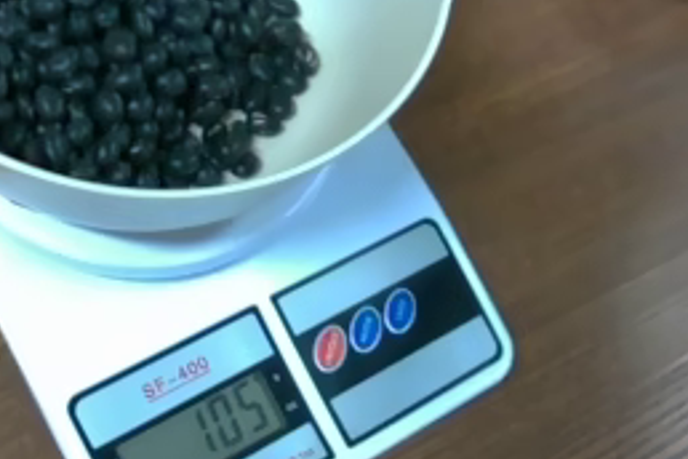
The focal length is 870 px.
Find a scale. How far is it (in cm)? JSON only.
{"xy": [249, 348], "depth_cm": 27.6}
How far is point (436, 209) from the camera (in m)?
0.304
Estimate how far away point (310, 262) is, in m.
0.287
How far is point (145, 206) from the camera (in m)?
0.201
